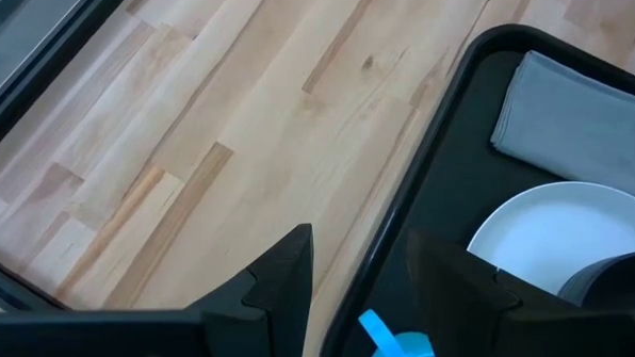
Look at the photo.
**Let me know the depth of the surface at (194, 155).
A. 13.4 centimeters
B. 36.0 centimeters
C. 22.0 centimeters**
B

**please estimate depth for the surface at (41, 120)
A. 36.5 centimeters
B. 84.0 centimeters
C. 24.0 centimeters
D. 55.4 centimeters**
A

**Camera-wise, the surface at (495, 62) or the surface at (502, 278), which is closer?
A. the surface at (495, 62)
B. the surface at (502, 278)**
B

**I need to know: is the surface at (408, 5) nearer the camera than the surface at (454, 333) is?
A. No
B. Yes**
A

